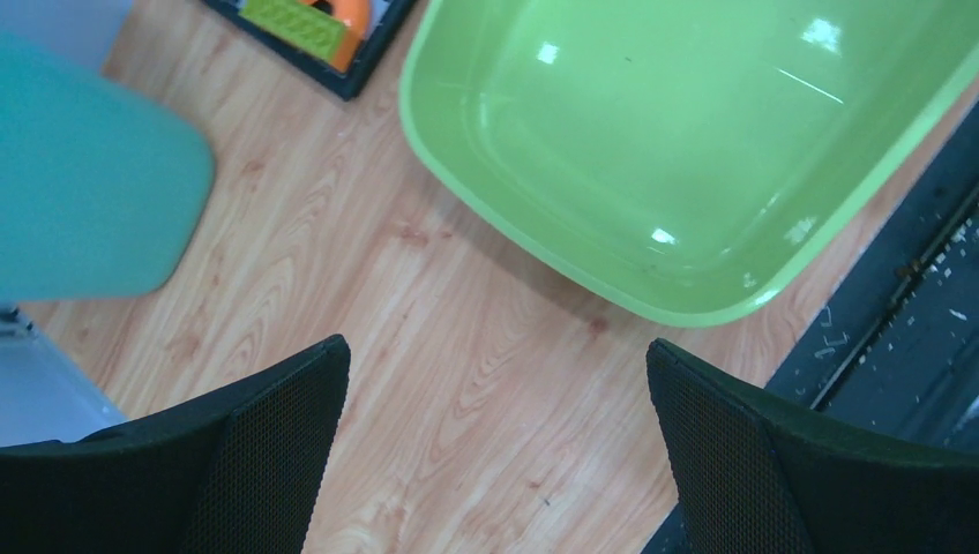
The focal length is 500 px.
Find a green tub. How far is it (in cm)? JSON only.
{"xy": [671, 137], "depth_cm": 35.5}
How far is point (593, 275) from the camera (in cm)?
29.8
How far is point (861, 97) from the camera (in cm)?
30.9
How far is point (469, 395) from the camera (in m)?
0.399
